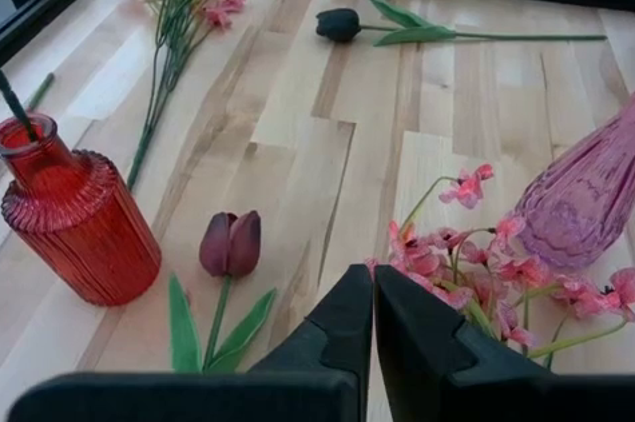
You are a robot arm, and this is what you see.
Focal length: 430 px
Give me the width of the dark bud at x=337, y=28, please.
Maybe 44 mm.
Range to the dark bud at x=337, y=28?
Close to 456 mm.
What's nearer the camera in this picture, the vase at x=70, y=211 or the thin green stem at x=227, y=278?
I'd say the vase.
